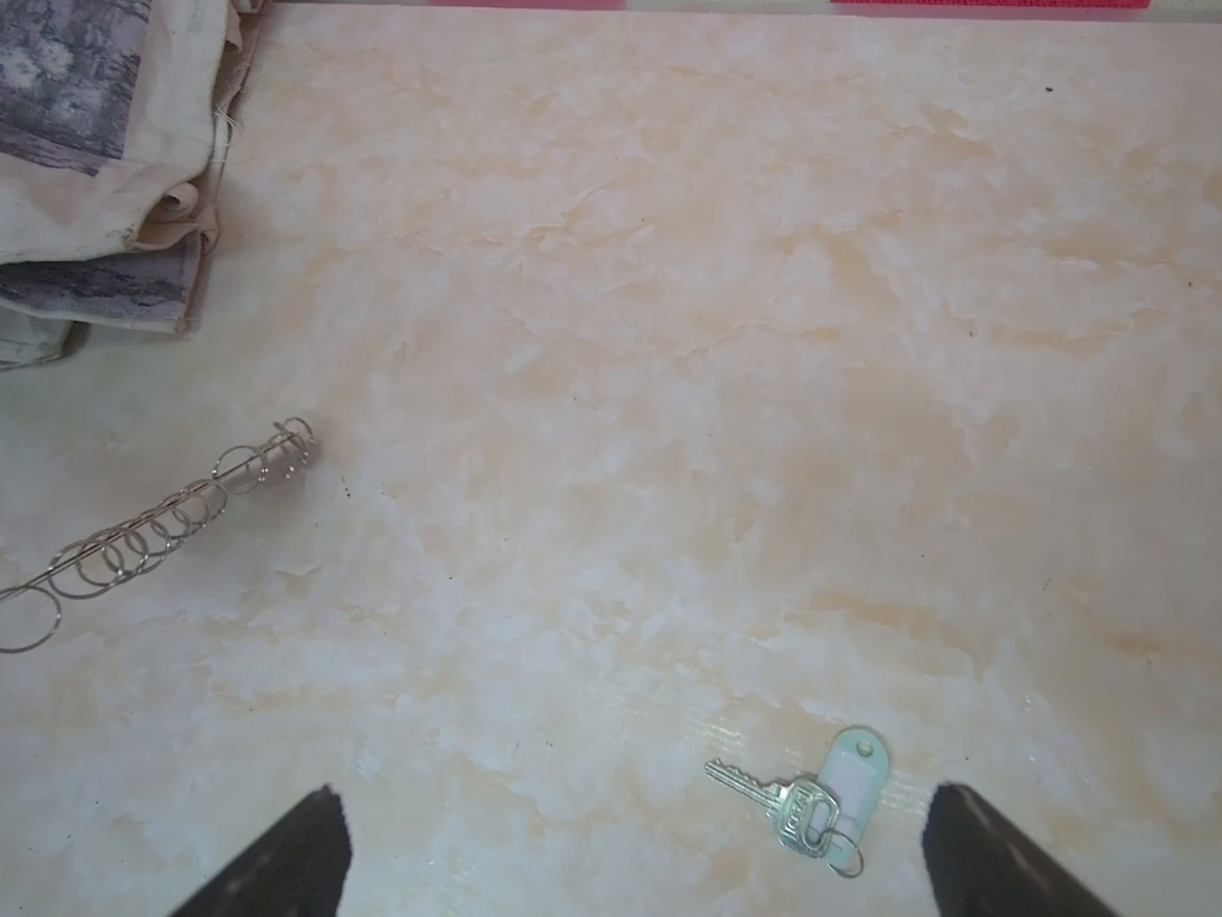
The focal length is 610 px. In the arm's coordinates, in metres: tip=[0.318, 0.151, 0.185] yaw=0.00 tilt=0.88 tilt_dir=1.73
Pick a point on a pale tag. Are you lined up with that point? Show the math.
Pale tag: pixel (854, 781)
Going straight down, the gripper lands at: (709, 784)
Error right in the image ~ 0.057 m
Error up in the image ~ 0.003 m
Image right, in the arm's axes = (cos(yaw), sin(yaw)) = (cos(0.00), sin(0.00)) = (1.000, 0.000)
Image up, in the arm's axes = (-sin(yaw), cos(yaw)) = (0.000, 1.000)
Move = error right * image right + error up * image up = 0.057 * (1.000, 0.000) + 0.003 * (0.000, 1.000) = (0.057, 0.003) m
Goal = tip + move = (0.318, 0.151) + (0.057, 0.003) = (0.375, 0.154) m
Length of the move = sqrt(0.057**2 + 0.003**2) = 0.057 m
Lined up (within 0.02 m)? 0.057 >= 0.02, so no
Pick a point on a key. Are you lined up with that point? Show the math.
Key: pixel (782, 804)
Going straight down, the gripper lands at: (709, 784)
Error right in the image ~ 0.029 m
Error up in the image ~ -0.006 m
Image right, in the arm's axes = (cos(yaw), sin(yaw)) = (cos(0.00), sin(0.00)) = (1.000, 0.000)
Image up, in the arm's axes = (-sin(yaw), cos(yaw)) = (0.000, 1.000)
Move = error right * image right + error up * image up = 0.029 * (1.000, 0.000) + (-0.006) * (0.000, 1.000) = (0.029, -0.006) m
Goal = tip + move = (0.318, 0.151) + (0.029, -0.006) = (0.347, 0.145) m
Length of the move = sqrt(0.029**2 + (-0.006)**2) = 0.030 m
Lined up (within 0.02 m)? 0.030 >= 0.02, so no
